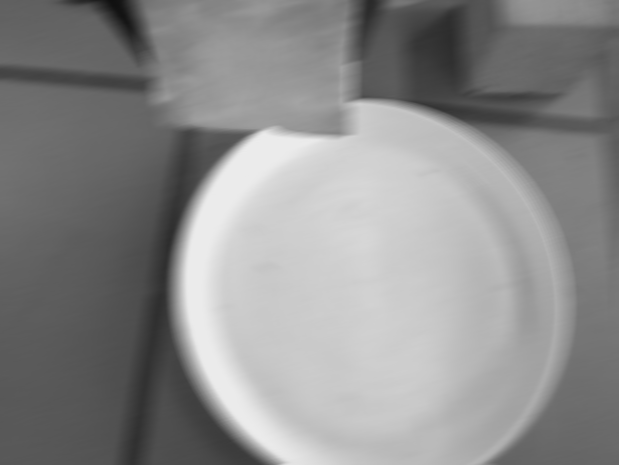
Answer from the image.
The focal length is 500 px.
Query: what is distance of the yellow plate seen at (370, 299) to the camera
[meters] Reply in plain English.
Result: About 0.255 metres from the camera.
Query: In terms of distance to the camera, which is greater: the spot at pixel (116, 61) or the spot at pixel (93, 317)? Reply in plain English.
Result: The spot at pixel (116, 61) is the more distant one.
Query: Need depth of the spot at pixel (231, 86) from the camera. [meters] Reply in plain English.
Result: The depth is 0.142 metres.
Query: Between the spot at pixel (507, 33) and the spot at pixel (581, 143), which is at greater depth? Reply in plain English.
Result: The spot at pixel (581, 143) is further away.
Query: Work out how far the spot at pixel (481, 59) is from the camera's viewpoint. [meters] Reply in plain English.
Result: 0.264 metres from the camera.
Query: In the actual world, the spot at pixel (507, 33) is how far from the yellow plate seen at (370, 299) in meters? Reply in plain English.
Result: Approximately 0.146 metres.
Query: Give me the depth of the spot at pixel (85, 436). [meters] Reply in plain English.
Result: It's about 0.236 metres away.
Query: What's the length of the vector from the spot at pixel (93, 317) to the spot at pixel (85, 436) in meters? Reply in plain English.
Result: Somewhere around 0.056 metres.
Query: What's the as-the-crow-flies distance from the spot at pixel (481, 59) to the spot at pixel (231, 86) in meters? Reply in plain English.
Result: About 0.173 metres, straight-line.
